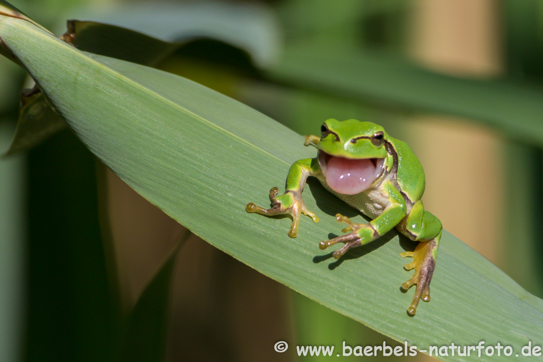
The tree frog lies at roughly 3.7 inches from the camera.
